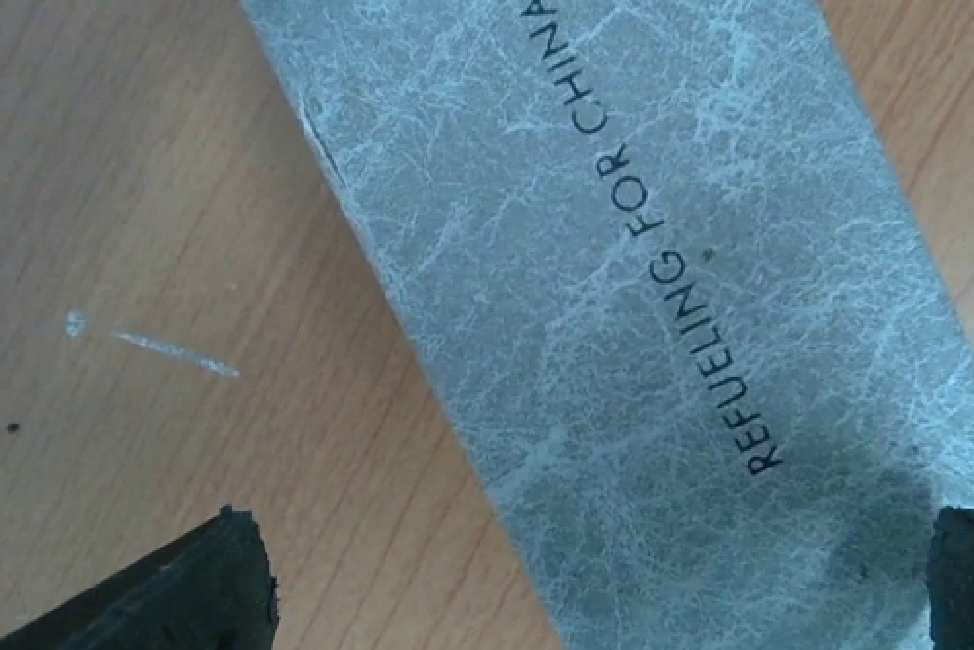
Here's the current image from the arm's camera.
Prompt: Please report the left/right offset of the grey case near (545, 36) from the gripper. Measure in mm.
Response: left 6

Prompt: How much approach distance remains between the fingertips and the grey case near (545, 36) (mm)? Leave out the unit.
Response: 25

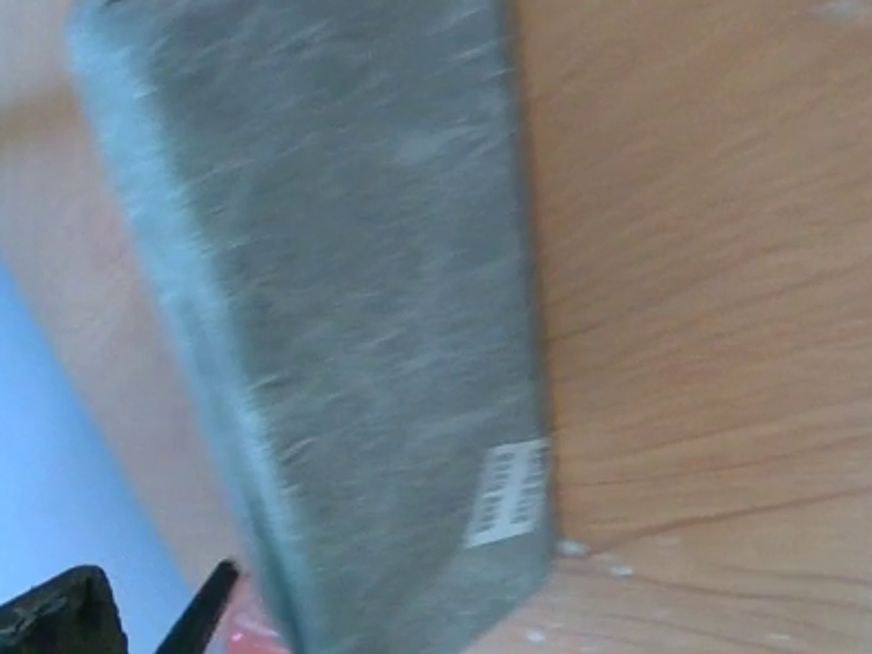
Prompt: Please report the left/right offset of the grey case near (305, 118) from the gripper. Measure in mm.
Response: left 33

Prompt: How much approach distance remains between the fingertips and the grey case near (305, 118) (mm)? Leave out the unit.
Response: 59

